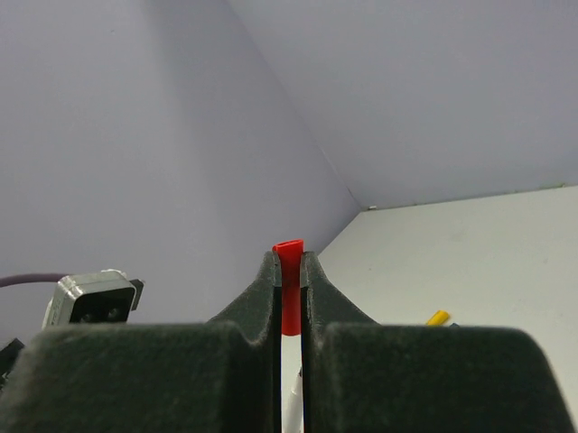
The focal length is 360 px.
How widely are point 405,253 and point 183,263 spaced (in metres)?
0.471

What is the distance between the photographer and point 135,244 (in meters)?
0.739

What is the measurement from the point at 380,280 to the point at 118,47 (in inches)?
28.29

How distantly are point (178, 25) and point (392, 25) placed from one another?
48.8 centimetres

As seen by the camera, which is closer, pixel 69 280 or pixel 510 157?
pixel 69 280

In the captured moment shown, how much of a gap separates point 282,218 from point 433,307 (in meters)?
0.479

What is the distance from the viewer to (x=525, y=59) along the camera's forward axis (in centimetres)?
51.3

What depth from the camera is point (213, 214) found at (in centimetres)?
82.3

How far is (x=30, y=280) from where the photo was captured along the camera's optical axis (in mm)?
640

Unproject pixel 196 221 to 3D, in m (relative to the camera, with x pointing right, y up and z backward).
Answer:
(-0.223, 0.000, -0.803)

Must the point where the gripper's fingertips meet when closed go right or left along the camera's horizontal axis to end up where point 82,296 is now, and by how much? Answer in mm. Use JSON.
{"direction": "left", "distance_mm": 124}

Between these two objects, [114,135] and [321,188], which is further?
[321,188]

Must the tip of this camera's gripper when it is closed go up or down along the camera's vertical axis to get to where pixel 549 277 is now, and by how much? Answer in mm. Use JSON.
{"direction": "down", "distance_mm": 53}

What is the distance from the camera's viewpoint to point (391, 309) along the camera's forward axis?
561 mm

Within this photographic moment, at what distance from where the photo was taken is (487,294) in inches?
18.41

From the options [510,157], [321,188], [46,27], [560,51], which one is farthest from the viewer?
[321,188]

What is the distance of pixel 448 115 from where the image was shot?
65.9 cm

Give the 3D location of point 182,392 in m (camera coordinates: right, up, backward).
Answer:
(-0.010, -0.015, -0.031)

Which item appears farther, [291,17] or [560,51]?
[291,17]

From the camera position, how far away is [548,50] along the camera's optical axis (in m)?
0.487

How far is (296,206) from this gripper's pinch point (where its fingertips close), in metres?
0.782

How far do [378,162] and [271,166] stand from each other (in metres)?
0.267

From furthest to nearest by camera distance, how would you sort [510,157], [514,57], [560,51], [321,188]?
[321,188] > [510,157] > [514,57] > [560,51]

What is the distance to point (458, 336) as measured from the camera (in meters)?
0.034

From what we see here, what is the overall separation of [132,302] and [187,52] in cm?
73.4

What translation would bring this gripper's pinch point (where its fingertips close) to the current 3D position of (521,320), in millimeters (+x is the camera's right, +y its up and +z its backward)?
(261, -98, -253)

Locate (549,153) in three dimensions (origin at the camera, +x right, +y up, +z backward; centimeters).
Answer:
(41.8, 11.1, -57.5)
